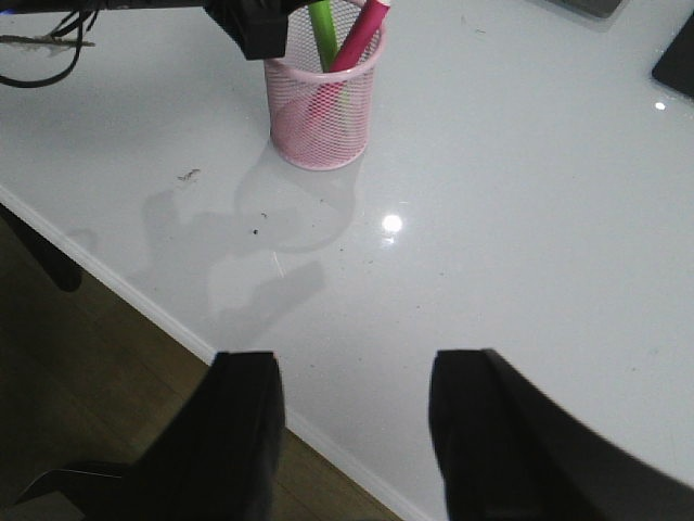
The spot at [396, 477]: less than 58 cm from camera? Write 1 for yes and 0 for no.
1
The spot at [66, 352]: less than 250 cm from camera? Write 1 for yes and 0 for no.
1
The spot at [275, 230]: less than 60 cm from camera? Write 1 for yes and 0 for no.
1
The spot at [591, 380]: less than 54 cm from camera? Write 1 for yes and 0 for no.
1
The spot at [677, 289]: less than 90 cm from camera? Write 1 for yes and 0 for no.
1
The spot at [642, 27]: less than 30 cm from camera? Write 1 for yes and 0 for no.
0
